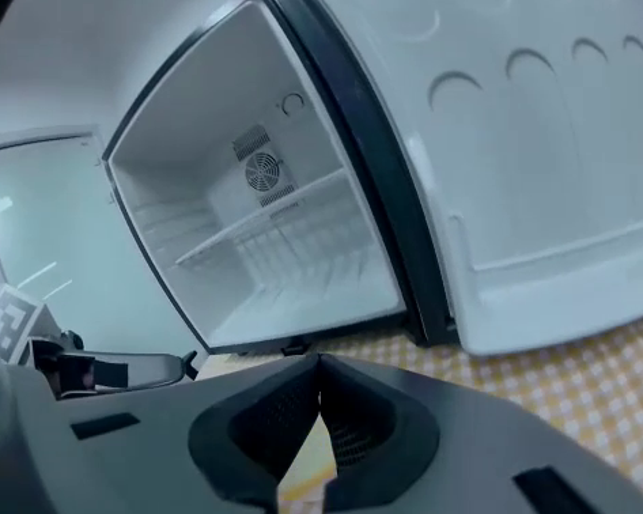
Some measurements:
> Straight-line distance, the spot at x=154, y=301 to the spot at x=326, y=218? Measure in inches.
Close to 60.0 in.
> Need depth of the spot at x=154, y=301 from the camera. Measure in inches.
That's 48.7 in.
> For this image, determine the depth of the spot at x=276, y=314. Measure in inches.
14.2 in.
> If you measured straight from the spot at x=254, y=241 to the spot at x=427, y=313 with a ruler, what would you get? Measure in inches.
Somewhere around 16.3 in.
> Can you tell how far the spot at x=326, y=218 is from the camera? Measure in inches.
It's 16.7 in away.
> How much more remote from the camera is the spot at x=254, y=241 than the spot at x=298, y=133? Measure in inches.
Looks like 4.5 in.
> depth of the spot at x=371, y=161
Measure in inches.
5.4 in.
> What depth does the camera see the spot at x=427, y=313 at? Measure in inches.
6.9 in, roughly.
